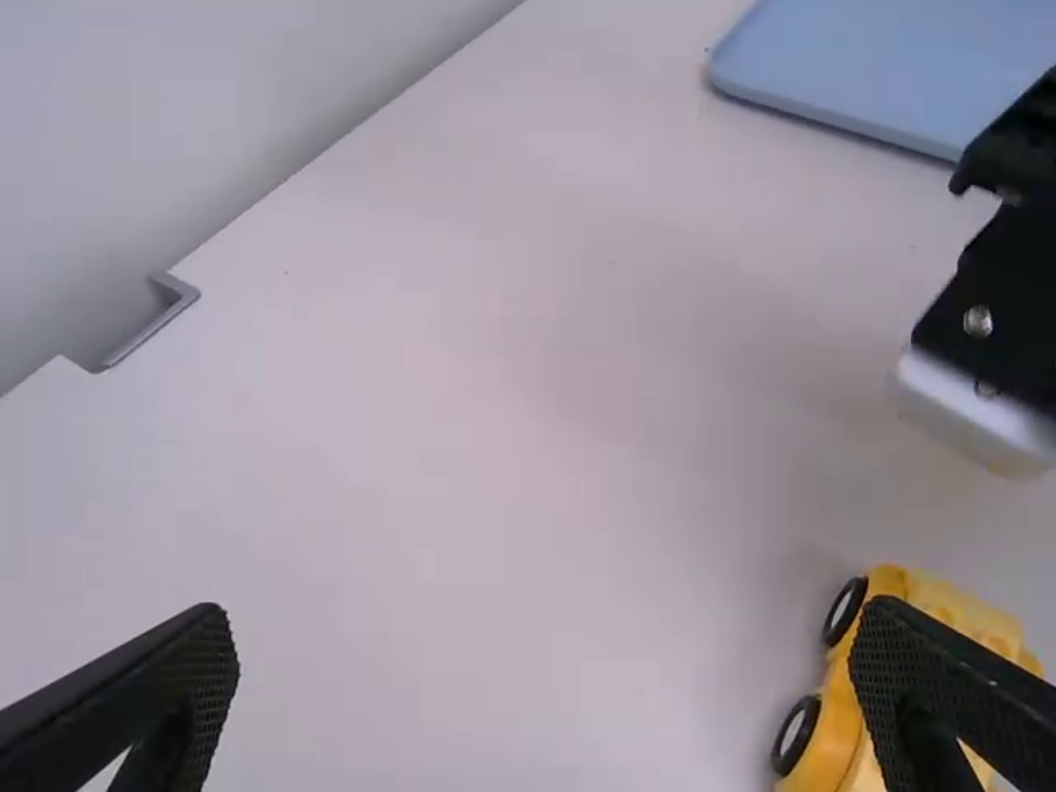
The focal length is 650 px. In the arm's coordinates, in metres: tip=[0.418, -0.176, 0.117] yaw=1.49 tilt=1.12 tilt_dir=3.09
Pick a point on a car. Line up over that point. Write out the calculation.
Car: pixel (822, 746)
Going straight down, the gripper lands at: (567, 784)
Offset right in the image ≈ 0.077 m
Offset up in the image ≈ 0.006 m
Image right, in the arm's axes = (cos(yaw), sin(yaw)) = (cos(1.49), sin(1.49)) = (0.081, 0.997)
Image up, in the arm's axes = (-sin(yaw), cos(yaw)) = (-0.997, 0.081)
Move = offset right * image right + offset up * image up = 0.077 * (0.081, 0.997) + 0.006 * (-0.997, 0.081) = (0.000, 0.077) m
New position = tip + move = (0.418, -0.176) + (0.000, 0.077) = (0.418, -0.099) m
Distance to move = sqrt(0.000^2 + 0.077^2) = 0.077 m
Lined up to begin with (within 0.02 m)? 0.077 >= 0.02, so no
